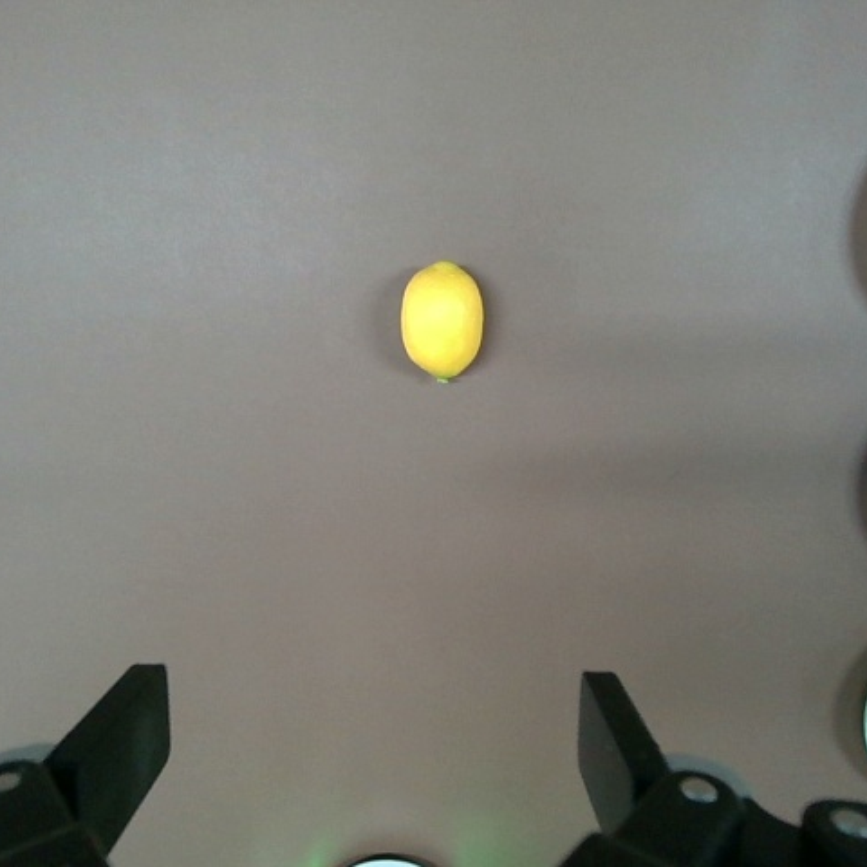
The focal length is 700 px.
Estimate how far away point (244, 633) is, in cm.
63.4
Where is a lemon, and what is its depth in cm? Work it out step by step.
Position in the image: (443, 298)
Endpoints: (442, 262), (442, 382)
Size in pixels = 382 - 262 = 120 px
Physical size ≈ 8.9 cm
Distance from the camera = focal length * physical size / size in pixels = 700 * 8.9 / 120 = 51.9 cm
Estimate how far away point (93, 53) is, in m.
0.528
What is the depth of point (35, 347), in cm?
57.9
